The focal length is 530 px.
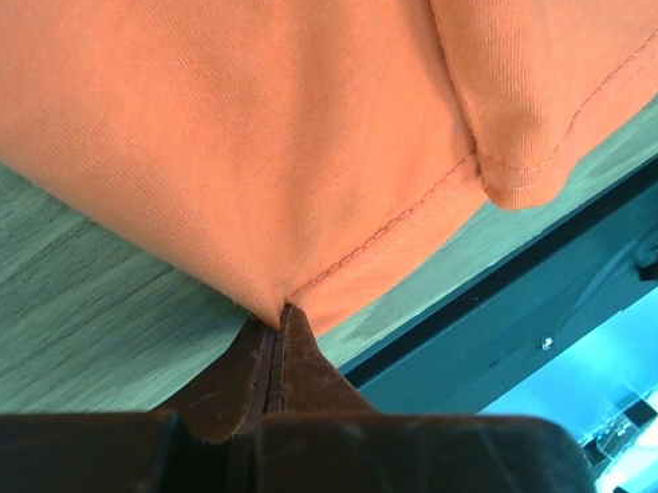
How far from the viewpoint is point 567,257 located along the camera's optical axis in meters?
0.243

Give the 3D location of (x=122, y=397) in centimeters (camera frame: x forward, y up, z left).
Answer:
(13.9, -4.1, 5.6)

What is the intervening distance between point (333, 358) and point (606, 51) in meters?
0.124

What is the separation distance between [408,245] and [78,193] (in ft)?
0.298

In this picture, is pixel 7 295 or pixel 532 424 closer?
pixel 532 424

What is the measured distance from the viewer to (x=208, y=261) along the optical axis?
0.359ft

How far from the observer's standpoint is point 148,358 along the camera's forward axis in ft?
0.440

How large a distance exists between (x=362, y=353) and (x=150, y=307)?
0.106m

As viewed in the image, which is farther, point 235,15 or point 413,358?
point 413,358

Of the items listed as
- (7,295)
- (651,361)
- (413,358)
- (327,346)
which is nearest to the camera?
(7,295)

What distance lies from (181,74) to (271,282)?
56mm

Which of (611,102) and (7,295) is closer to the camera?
(7,295)

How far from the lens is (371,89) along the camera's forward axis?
11.2 centimetres

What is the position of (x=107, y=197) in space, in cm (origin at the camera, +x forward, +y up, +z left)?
(9.1, 0.9, 3.9)

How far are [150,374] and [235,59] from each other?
0.088 m

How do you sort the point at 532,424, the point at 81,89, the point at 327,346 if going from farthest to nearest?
the point at 327,346 → the point at 81,89 → the point at 532,424

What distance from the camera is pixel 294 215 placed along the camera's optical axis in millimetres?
121

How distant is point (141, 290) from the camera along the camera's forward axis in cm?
11.8

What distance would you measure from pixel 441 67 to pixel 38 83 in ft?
0.279

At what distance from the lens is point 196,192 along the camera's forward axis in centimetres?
9.9

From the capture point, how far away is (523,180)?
14.3cm

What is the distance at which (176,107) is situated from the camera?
9.0 centimetres

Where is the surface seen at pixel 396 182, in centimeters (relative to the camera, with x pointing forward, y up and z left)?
(13.5, 1.6, -1.7)
